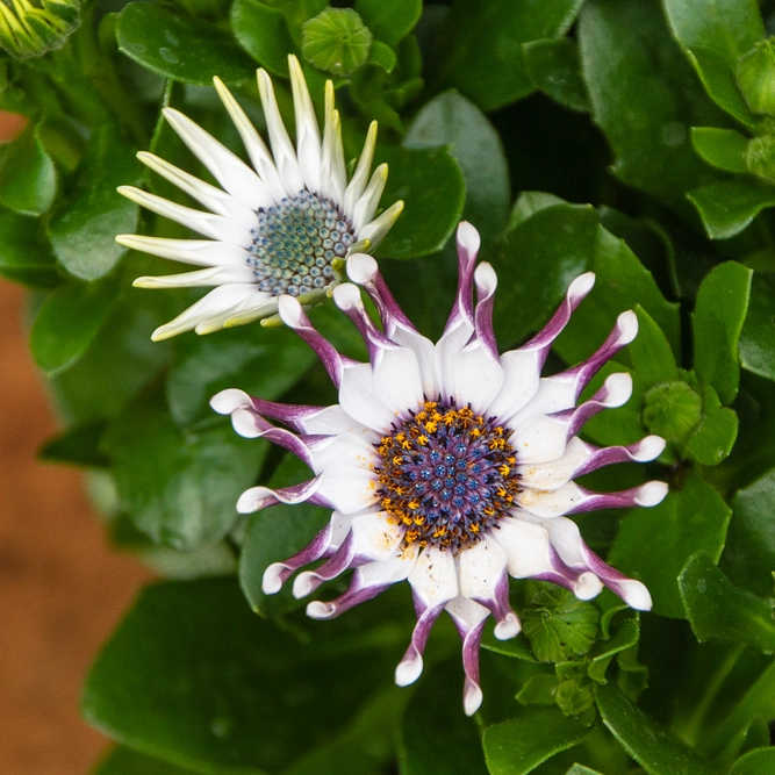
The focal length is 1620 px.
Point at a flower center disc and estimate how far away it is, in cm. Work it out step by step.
Location: (446, 475)
Opposite edges: (444, 547), (450, 403)
Apparent span = √((450 − 444)² + (547 − 403)²) = 144 px
Real span ≈ 1.6 cm
Distance from the camera = focal length × real span ÷ apparent span = 1620 × 1.6 ÷ 144 = 18.0 cm
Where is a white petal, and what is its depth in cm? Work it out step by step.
Location: (191, 217)
Opposite edges: (117, 188), (252, 241)
Apparent span = √((252 − 117)² + (241 − 188)²) = 145 px
Real span ≈ 1.6 cm
Distance from the camera = focal length × real span ÷ apparent span = 1620 × 1.6 ÷ 145 = 17.9 cm
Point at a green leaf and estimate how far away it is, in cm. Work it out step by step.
Location: (179, 473)
Opposite edges: (113, 424), (236, 516)
Apparent span = √((236 − 113)² + (516 − 424)²) = 154 px
Real span ≈ 2.0 cm
Distance from the camera = focal length × real span ÷ apparent span = 1620 × 2.0 ÷ 154 = 21.0 cm
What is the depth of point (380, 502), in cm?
17.7
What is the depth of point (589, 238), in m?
0.18
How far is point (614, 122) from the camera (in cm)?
19.2
